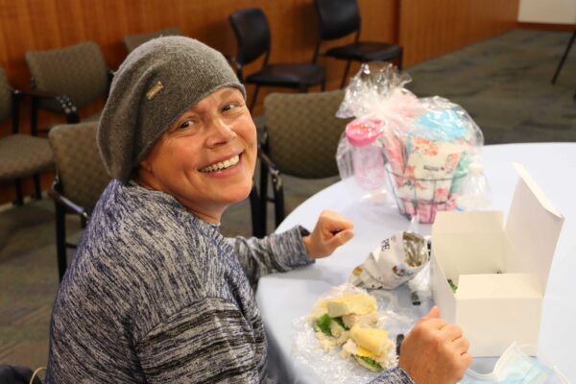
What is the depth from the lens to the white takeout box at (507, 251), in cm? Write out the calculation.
Opposite edges: (514, 163), (473, 356)
Actual size across the line of sight ≈ 33.2 cm
Size in pixels = √((514 − 473)² + (356 − 163)²) = 197 px
Focal length ≈ 600 px
Depth = focal length × actual size ÷ size in pixels = 600 × 33.2 ÷ 197 = 101.1 cm
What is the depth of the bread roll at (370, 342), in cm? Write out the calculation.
Opposite edges: (351, 327), (389, 348)
Actual size across the line of sight ≈ 7.4 cm
Size in pixels = √((389 − 351)² + (348 − 327)²) = 43 px
Depth = focal length × actual size ÷ size in pixels = 600 × 7.4 ÷ 43 = 103.3 cm
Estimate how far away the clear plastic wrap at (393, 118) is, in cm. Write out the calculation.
Opposite edges: (395, 66), (353, 187)
Actual size across the line of sight ≈ 34.9 cm
Size in pixels = √((395 − 353)² + (187 − 66)²) = 128 px
Depth = focal length × actual size ÷ size in pixels = 600 × 34.9 ÷ 128 = 163.6 cm
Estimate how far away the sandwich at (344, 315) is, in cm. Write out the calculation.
Opposite edges: (312, 323), (376, 304)
Actual size across the line of sight ≈ 12.6 cm
Size in pixels = √((376 − 312)² + (323 − 304)²) = 67 px
Depth = focal length × actual size ÷ size in pixels = 600 × 12.6 ÷ 67 = 112.8 cm
